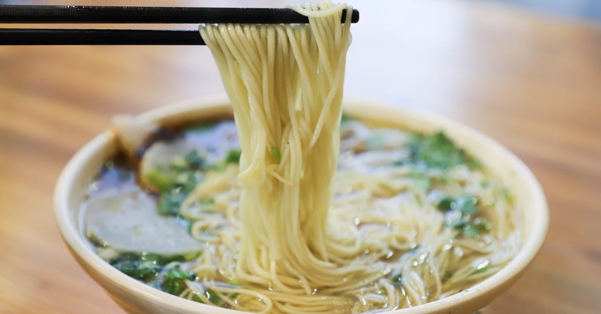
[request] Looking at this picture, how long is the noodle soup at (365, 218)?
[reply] Roughly 18.9 centimeters.
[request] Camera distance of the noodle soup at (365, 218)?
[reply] Roughly 36.9 centimeters.
